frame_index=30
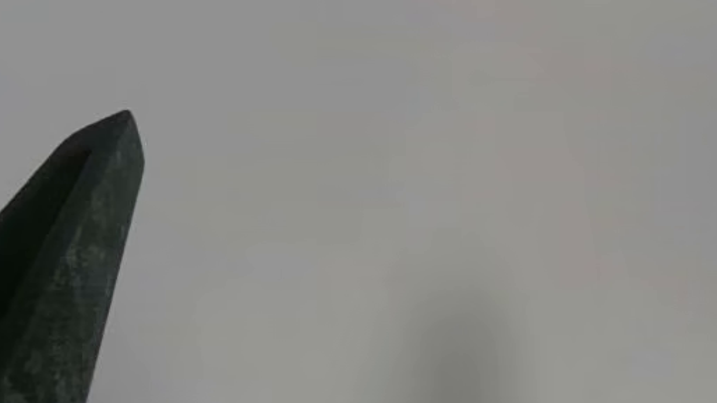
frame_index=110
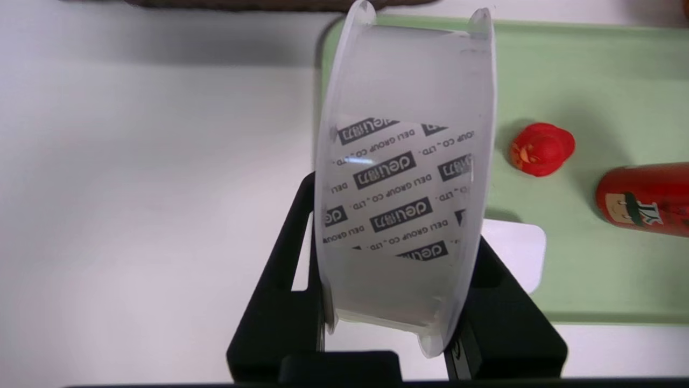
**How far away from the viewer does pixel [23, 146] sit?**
30.8 cm

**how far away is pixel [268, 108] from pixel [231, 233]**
11.8 cm

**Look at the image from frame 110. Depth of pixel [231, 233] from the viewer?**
31.5 cm

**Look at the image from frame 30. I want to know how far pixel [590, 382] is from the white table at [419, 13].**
12.2 cm

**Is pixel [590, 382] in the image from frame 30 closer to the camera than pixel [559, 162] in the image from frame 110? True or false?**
True

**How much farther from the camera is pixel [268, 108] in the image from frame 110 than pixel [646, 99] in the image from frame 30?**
6.9 cm

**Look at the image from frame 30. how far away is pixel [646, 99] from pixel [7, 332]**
20.0 cm

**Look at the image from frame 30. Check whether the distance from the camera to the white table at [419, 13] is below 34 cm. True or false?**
True

